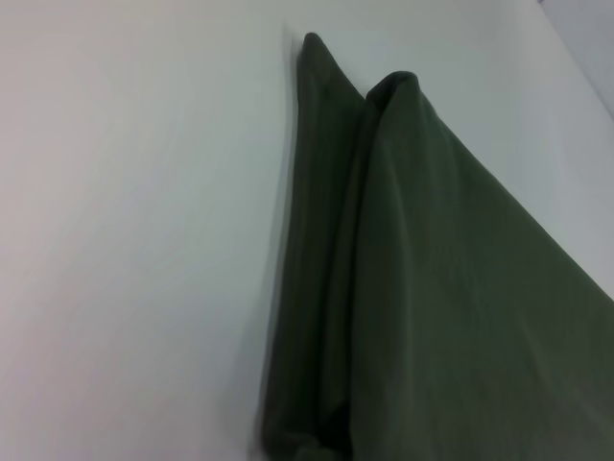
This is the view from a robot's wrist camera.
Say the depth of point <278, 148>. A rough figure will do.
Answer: 10 in.
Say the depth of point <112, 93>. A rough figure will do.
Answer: 8 in.
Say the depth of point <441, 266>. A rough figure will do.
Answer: 13 in.
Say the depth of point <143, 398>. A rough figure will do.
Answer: 6 in.
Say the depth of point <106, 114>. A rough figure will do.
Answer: 7 in.
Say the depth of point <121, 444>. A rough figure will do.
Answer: 6 in.
